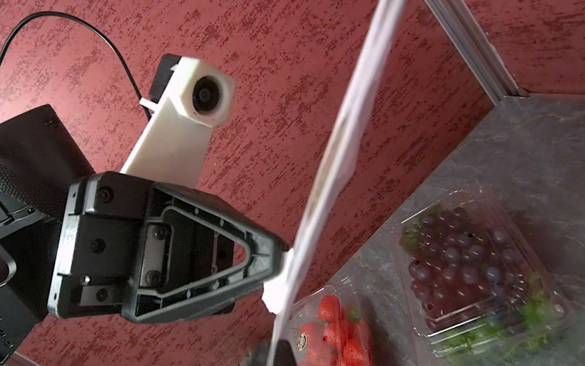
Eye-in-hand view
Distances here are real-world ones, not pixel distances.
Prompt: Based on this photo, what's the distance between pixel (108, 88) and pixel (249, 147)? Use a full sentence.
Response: The distance separating pixel (108, 88) and pixel (249, 147) is roughly 10.2 in.

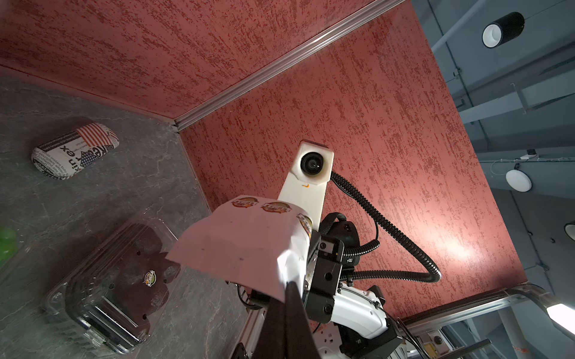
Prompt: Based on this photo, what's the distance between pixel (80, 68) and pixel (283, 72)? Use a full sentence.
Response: The distance separating pixel (80, 68) and pixel (283, 72) is roughly 22.3 in.

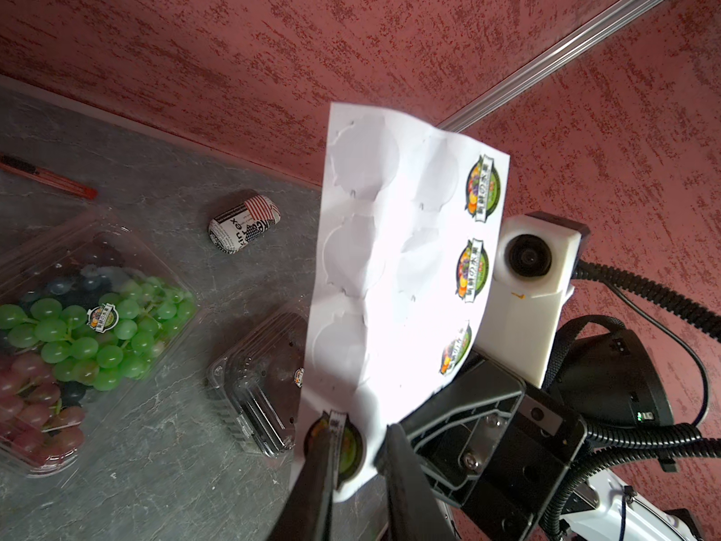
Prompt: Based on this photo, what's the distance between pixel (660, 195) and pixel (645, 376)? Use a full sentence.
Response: The distance separating pixel (660, 195) and pixel (645, 376) is roughly 23.6 in.

